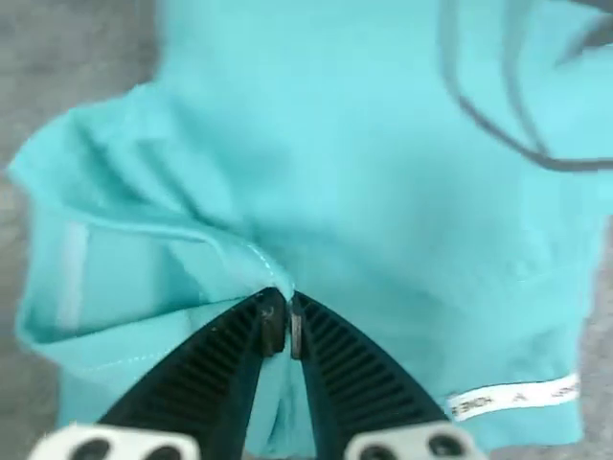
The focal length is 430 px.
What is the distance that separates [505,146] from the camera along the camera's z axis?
0.142m

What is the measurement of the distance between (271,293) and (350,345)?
0.032 metres

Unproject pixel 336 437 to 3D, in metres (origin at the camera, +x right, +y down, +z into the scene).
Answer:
(0.006, 0.038, 0.078)

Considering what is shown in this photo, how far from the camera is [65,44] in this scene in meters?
0.120

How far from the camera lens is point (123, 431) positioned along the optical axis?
73mm

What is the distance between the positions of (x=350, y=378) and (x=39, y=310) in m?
0.094

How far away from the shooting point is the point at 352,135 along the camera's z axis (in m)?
0.135

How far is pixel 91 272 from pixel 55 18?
71mm

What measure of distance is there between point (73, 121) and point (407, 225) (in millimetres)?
104

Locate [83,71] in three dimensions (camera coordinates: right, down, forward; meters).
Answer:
(-0.062, -0.044, 0.123)

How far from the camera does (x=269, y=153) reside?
131 millimetres

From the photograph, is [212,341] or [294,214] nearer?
[212,341]

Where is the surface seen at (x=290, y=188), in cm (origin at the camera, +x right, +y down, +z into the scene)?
(-0.4, -1.2, 13.4)

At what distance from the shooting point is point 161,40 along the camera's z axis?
123mm

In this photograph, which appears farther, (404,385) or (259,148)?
(259,148)

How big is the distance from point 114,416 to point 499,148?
0.131 metres

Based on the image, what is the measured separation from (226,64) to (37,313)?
0.090 metres

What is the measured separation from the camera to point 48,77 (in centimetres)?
12.1

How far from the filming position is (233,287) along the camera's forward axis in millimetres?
133

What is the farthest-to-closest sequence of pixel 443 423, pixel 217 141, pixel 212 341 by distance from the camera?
pixel 217 141, pixel 212 341, pixel 443 423

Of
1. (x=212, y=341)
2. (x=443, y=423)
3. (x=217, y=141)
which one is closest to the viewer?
(x=443, y=423)

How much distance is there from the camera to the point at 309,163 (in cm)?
13.3

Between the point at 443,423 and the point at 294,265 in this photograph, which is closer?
the point at 443,423
